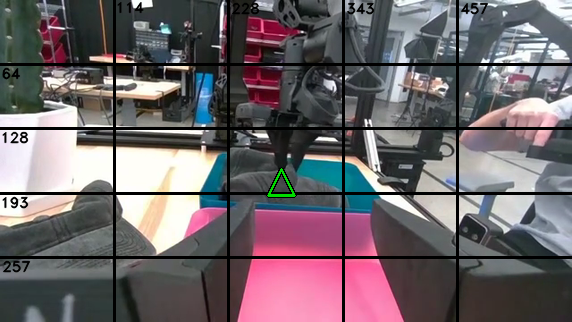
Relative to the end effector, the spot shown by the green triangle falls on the left.
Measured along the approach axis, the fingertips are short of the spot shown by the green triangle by 26.2 cm.
